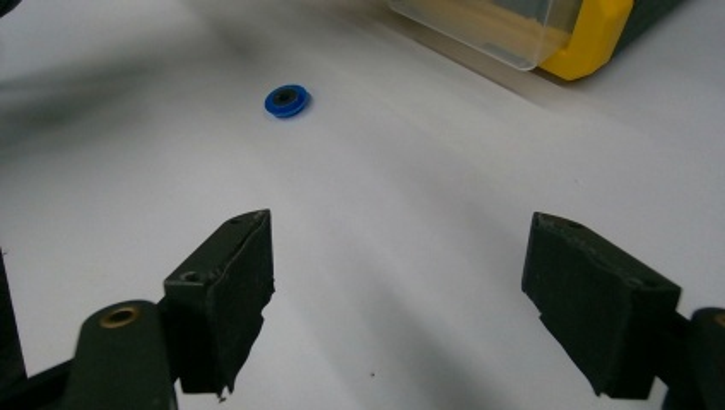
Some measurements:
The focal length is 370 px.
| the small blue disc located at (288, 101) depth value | 0.248 m |
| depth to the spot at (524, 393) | 0.136 m |
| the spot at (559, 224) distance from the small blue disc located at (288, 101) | 0.199 m |
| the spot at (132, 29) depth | 0.359 m |
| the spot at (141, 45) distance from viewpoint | 0.339 m |
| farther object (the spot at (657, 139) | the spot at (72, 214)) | the spot at (72, 214) |
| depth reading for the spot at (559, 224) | 0.090 m |
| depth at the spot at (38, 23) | 0.405 m |
